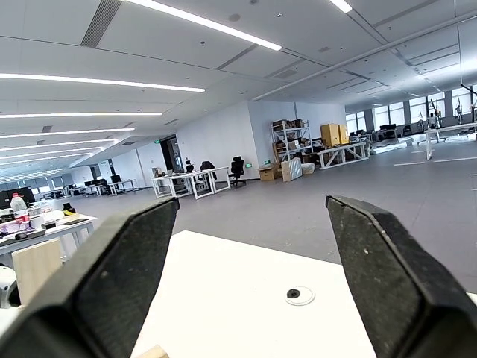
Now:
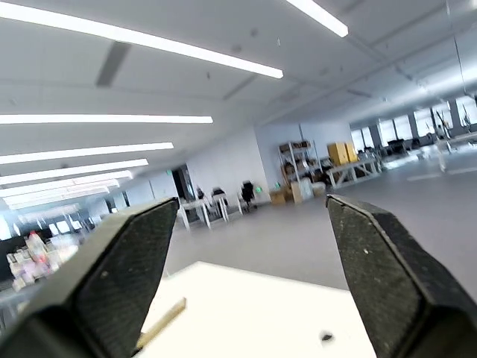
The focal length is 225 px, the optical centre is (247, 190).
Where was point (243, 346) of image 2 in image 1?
[221, 303]
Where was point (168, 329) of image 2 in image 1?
hidden
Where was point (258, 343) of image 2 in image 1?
[235, 301]
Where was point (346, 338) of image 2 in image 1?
[311, 300]
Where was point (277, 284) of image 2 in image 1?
[257, 254]
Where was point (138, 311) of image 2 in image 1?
on the gripper
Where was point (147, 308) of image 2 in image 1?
on the gripper
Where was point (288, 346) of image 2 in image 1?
[260, 304]
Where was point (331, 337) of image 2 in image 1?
[298, 298]
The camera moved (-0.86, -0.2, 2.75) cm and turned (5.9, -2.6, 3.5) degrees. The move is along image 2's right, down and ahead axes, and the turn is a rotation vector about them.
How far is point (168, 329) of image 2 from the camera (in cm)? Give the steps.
Same point in image 1: hidden, so can't triangulate
Estimated depth ≈ 54.6 cm
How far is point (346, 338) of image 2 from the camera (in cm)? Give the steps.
Same point in image 1: (311, 300)
Lens distortion: small
With the camera's turn undone = (311, 300) rotated by (-5.9, 2.6, -3.5) degrees = (334, 327)
Parallax in x = 334 − 346 = -12 px
Pixels from centre = 334 − 247 = 87 px
Depth = (focal length × move right − pixels from centre × move ahead) ÷ parallax = (225 × (-0.86) − 87 × 2.75) ÷ (-12) = (-193.5 − 239.25) ÷ (-12) = -432.75 ÷ (-12) = 36.1 cm
